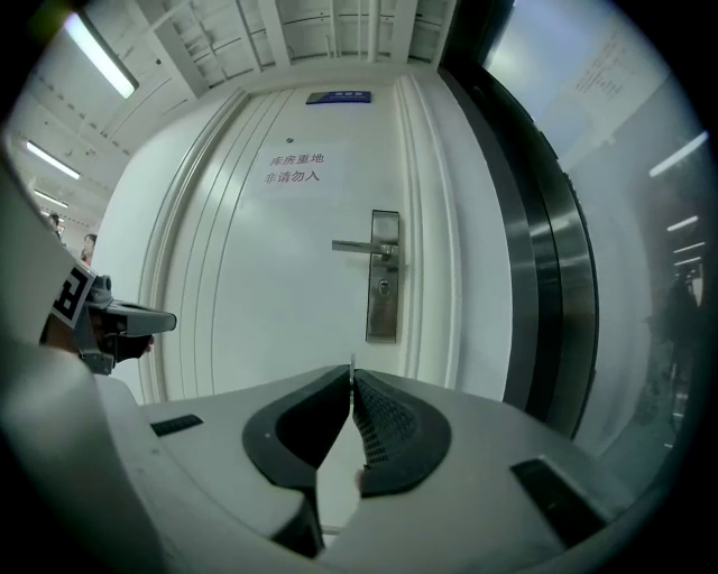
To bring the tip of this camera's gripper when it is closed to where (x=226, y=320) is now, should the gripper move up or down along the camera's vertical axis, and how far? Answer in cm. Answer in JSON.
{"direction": "down", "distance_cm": 4.2}

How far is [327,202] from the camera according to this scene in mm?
439

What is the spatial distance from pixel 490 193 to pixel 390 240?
38.6cm

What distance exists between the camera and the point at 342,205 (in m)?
0.44

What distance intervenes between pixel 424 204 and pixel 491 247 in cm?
22.3

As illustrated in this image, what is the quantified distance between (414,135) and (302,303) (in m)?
0.64

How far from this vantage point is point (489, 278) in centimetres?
37.4

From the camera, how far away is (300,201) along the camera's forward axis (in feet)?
1.45

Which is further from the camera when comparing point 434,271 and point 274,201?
point 274,201

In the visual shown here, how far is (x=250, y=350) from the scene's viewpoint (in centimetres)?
37.6

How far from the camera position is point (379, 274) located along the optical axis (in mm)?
399

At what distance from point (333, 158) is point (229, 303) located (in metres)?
0.54

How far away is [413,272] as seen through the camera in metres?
0.38

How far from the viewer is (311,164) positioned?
463mm

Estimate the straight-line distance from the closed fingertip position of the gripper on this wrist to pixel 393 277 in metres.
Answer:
0.31

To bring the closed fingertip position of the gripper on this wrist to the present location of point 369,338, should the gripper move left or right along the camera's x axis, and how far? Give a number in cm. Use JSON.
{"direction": "right", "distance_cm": 3.4}

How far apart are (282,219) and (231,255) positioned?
181 millimetres

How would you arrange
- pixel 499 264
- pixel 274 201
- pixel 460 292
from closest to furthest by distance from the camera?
pixel 460 292, pixel 499 264, pixel 274 201

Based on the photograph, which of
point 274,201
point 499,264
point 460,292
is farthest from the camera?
point 274,201

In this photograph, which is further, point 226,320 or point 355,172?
point 355,172

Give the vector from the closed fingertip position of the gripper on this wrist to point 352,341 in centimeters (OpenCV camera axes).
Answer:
(-0.5, 7.7, 27.4)

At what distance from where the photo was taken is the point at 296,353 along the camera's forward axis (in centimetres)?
37.6

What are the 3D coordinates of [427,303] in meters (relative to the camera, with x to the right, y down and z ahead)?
(0.154, 0.040, 0.354)

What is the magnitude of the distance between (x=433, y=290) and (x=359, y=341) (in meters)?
0.20

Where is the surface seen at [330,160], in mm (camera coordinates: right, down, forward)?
(-88, -398, 465)

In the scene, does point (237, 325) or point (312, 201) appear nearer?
point (237, 325)

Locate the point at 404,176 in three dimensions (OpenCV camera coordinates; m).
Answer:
(0.139, -0.325, 0.444)
